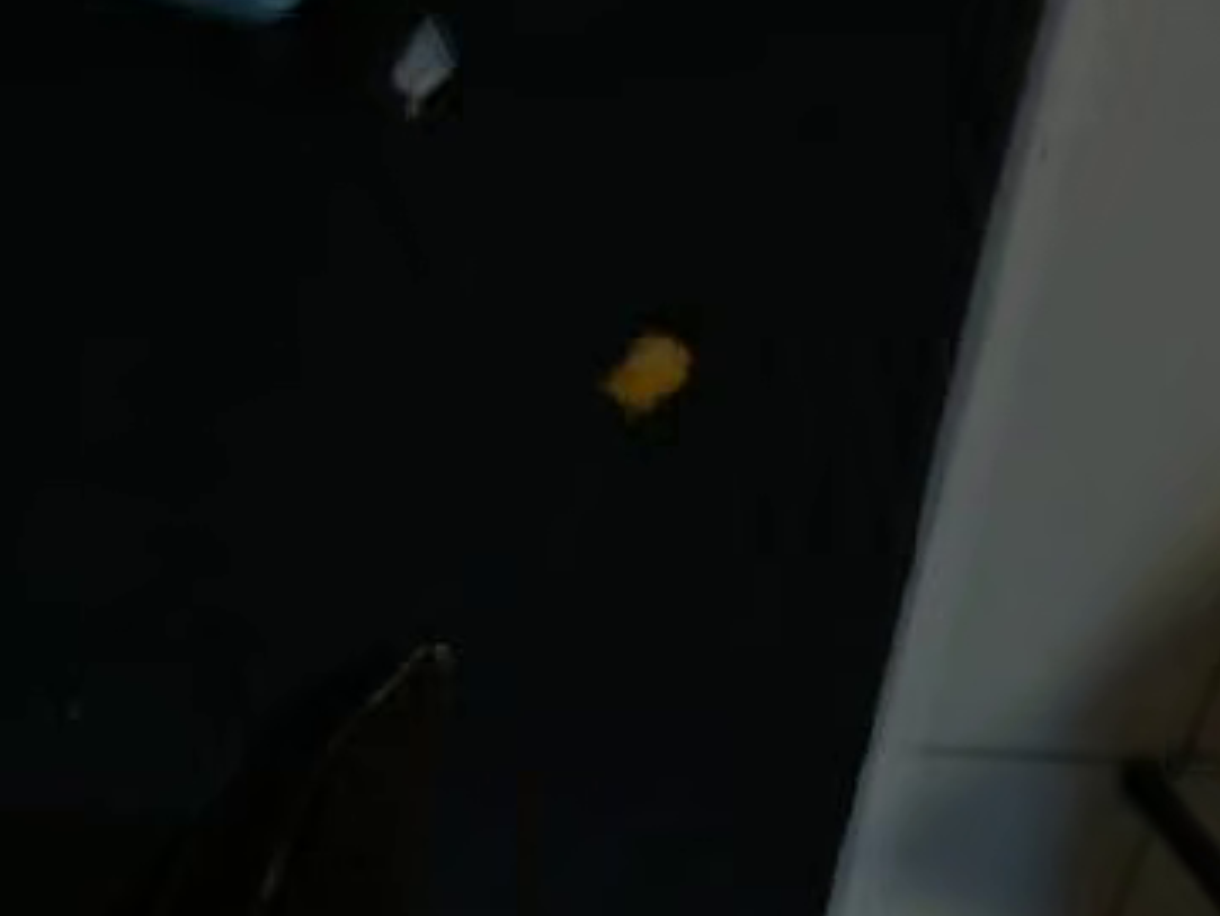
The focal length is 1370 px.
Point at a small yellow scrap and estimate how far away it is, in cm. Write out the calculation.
Position in the image: (653, 366)
Edges: (619, 404), (681, 342)
Size in the image = sqrt((681 - 619)**2 + (404 - 342)**2) = 88 px
Physical size ~ 3.8 cm
Depth = focal length * physical size / size in the image = 1370 * 3.8 / 88 = 59.2 cm
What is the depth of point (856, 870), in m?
0.785
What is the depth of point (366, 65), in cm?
50.5
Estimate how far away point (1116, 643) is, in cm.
73.6
